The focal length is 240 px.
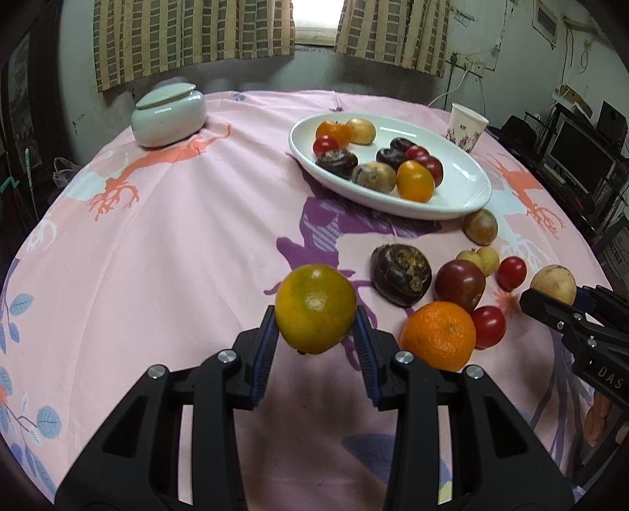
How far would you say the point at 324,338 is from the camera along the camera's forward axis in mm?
97

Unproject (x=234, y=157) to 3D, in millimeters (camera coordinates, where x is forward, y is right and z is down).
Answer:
(272, -99, -114)

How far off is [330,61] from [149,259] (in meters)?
1.015

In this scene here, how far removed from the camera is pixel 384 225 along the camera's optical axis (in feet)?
0.678

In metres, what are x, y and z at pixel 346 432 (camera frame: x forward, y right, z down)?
(0.102, 0.017, 0.099)

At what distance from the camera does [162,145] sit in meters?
0.303

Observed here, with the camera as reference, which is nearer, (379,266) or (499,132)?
(379,266)

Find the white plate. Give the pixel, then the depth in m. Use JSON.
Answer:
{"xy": [468, 199], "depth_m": 0.238}

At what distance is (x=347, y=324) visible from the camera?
0.334 ft

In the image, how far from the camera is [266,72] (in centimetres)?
79.1

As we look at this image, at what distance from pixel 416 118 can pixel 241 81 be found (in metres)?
0.769

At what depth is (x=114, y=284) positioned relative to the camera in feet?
0.468

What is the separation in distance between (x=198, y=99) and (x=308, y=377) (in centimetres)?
41.4

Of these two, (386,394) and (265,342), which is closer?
(386,394)

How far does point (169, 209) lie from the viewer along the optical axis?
0.668 feet

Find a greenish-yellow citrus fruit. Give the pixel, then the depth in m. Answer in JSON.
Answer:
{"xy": [315, 307], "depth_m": 0.097}

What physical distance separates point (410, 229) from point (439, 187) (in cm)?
9.8

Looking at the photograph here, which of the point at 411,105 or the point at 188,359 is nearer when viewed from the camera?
the point at 188,359

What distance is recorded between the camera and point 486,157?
0.360 meters
